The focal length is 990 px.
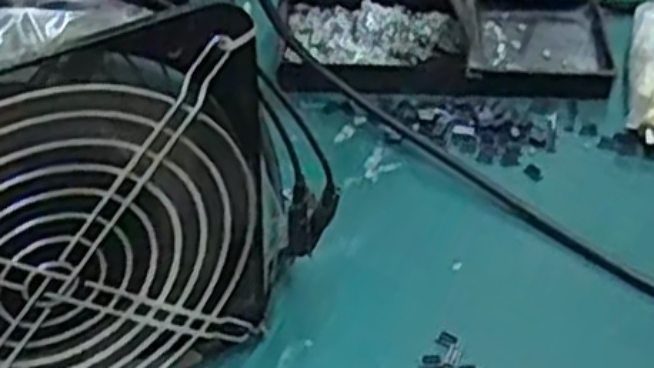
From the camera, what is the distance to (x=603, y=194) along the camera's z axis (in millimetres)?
432

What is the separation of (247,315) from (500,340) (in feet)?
0.306

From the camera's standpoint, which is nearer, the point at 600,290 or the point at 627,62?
the point at 600,290

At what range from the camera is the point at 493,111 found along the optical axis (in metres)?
0.465

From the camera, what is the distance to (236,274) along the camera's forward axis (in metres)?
0.342

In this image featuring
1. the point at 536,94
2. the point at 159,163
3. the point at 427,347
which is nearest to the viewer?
the point at 159,163

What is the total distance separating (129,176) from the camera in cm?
28.5

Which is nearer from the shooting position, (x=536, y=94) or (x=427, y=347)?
(x=427, y=347)

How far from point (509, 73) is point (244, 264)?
194mm

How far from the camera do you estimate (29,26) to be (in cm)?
25.2

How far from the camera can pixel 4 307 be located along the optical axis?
289 millimetres

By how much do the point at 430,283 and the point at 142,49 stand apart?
0.562 ft

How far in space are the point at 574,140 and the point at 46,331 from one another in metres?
0.261

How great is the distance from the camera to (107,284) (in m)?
0.305

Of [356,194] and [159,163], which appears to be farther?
[356,194]

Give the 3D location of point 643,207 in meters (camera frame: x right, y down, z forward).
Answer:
(0.131, 0.010, 0.423)

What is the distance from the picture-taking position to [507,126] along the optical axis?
0.460 meters

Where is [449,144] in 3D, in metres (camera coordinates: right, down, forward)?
(0.054, -0.018, 0.450)

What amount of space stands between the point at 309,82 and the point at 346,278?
119 millimetres

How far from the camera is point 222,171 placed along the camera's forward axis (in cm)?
30.6

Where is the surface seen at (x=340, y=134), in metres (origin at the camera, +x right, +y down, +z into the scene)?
(0.006, -0.023, 0.463)

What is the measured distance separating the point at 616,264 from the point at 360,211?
4.10 inches

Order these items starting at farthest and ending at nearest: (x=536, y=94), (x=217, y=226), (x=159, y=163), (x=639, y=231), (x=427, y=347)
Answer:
1. (x=536, y=94)
2. (x=639, y=231)
3. (x=427, y=347)
4. (x=217, y=226)
5. (x=159, y=163)
